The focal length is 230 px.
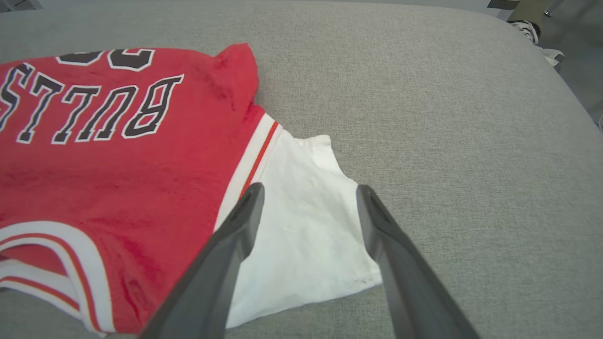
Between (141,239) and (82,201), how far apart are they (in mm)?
57

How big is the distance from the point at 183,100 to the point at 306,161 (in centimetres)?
11.7

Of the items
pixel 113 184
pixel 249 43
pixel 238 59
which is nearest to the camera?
pixel 113 184

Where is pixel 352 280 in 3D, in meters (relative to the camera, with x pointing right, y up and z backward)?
(0.034, -0.074, -0.151)

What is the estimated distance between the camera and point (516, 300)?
0.149 m

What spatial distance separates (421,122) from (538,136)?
0.116 m

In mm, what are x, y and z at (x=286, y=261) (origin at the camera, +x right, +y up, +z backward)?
(-9, -62, -153)

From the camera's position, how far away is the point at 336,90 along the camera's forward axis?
0.746ft

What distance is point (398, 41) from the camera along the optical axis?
275 mm

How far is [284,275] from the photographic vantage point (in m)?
0.149

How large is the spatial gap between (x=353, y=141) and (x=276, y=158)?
0.225ft

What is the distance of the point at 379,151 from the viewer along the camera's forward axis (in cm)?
19.5

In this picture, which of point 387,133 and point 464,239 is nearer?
point 464,239

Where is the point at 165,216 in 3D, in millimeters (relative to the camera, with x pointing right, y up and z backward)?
(-96, -34, -162)

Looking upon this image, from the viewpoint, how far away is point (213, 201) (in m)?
0.168

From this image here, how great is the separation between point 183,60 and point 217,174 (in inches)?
4.66

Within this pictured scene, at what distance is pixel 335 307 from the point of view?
14.9cm

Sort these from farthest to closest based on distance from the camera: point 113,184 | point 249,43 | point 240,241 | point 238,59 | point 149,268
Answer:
point 249,43 > point 238,59 > point 113,184 > point 149,268 > point 240,241

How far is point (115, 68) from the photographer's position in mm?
204

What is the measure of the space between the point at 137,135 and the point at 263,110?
0.100m

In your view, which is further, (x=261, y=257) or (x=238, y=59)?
(x=238, y=59)

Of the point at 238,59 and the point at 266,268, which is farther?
the point at 238,59

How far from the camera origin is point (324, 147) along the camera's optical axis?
0.191m
